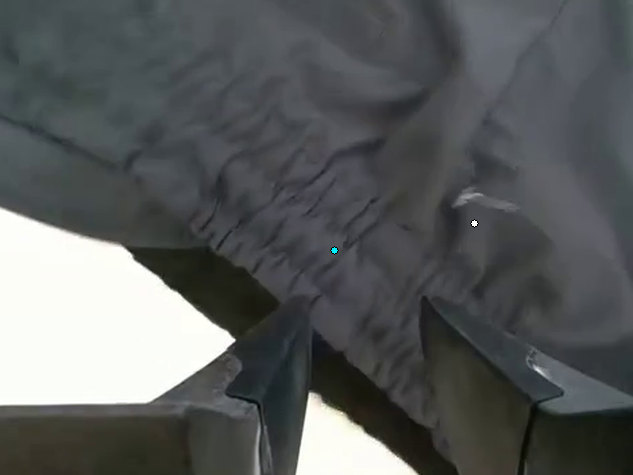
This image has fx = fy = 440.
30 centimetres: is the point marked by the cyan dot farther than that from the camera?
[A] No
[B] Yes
[A]
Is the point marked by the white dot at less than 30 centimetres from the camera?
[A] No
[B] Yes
[B]
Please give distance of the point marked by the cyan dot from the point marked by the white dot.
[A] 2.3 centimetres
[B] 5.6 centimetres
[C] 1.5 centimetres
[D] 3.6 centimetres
[B]
